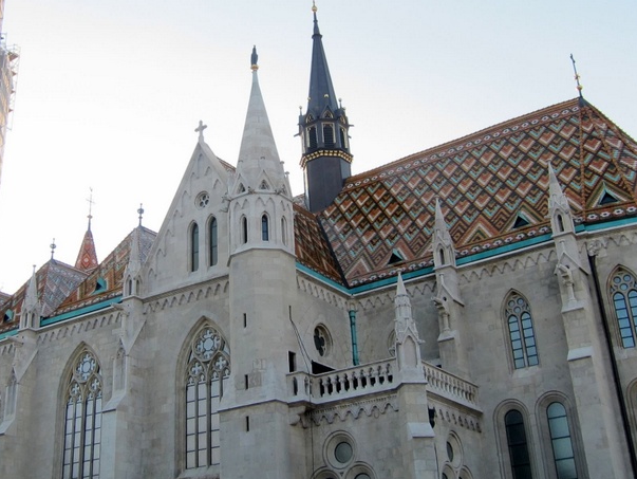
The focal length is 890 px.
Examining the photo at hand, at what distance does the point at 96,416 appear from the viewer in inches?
1211

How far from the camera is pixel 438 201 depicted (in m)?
30.8

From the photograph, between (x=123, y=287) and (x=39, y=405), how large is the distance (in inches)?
225

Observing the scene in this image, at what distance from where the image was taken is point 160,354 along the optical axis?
29.3m

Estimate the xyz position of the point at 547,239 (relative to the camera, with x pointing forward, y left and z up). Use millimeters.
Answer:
(27200, -6845, 21)

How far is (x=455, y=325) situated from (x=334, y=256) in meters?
6.80

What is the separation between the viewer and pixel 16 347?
107 ft

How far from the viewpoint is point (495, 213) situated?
1190 inches

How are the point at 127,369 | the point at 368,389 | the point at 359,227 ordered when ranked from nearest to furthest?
the point at 368,389 < the point at 127,369 < the point at 359,227

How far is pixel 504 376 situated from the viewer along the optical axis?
1055 inches

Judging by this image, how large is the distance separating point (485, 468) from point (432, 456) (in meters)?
4.27

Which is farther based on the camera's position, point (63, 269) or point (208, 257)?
point (63, 269)

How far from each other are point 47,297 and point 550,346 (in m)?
20.7

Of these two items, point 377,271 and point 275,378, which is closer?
point 275,378

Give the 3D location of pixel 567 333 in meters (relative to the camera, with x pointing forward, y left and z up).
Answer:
(25.21, -6.84, -2.57)

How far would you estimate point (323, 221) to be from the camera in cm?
3553

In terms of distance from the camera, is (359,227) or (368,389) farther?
(359,227)

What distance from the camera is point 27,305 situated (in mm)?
33338

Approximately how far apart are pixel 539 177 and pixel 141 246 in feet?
48.7

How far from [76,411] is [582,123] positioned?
67.6 ft

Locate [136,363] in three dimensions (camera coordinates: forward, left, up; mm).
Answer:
(29033, 5952, -4045)

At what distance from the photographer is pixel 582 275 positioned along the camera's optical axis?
2618 cm

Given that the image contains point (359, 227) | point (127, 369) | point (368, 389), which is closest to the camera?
point (368, 389)
